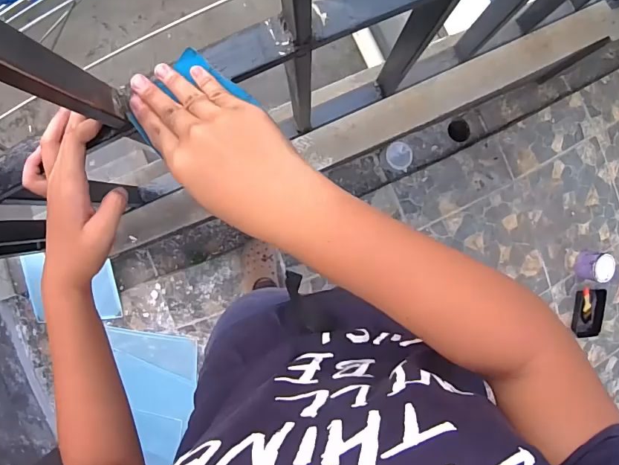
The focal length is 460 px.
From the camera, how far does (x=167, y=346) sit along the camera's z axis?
1505mm

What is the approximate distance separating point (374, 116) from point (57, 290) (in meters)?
0.757

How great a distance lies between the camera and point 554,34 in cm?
95.8

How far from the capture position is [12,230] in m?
0.578

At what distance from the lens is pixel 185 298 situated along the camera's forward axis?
4.944ft

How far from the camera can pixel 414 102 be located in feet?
3.068

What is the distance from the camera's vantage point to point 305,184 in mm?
291

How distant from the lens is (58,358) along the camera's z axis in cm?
36.0

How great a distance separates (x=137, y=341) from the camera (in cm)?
153.0

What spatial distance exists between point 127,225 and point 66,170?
68.9cm

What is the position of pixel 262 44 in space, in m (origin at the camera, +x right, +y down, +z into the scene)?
(-0.037, -0.153, 0.351)

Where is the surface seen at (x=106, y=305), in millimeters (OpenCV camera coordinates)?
(-682, 269, 1448)

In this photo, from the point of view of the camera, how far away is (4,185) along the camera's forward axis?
0.361m

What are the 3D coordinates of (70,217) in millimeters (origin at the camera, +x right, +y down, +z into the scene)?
(-190, -6, 332)
